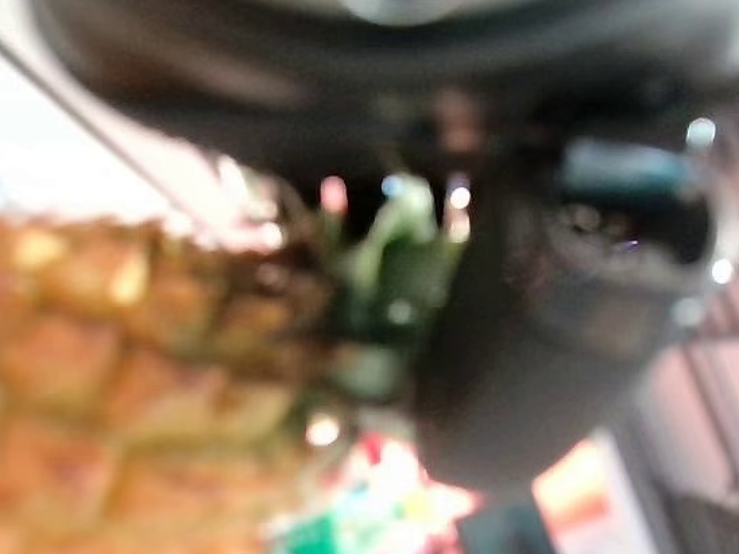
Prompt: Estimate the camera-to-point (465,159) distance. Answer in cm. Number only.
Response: 6.6

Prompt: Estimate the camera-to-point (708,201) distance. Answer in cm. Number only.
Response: 5.1

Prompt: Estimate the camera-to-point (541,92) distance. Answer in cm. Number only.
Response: 6.0

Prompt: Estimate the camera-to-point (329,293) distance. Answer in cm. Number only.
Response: 9.5

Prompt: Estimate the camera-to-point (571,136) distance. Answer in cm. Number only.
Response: 7.8

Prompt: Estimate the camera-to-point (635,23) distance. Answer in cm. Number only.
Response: 7.2

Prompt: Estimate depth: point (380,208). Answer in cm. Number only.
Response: 8.6

